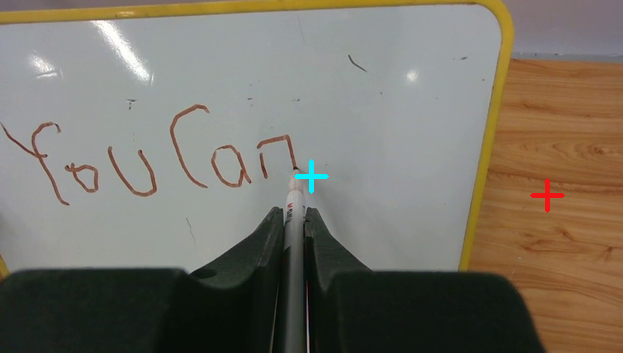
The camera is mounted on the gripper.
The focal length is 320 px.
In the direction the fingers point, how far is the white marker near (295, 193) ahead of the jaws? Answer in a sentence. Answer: For the fingertips to be even with the white marker near (295, 193), the arm must advance 1.7 cm.
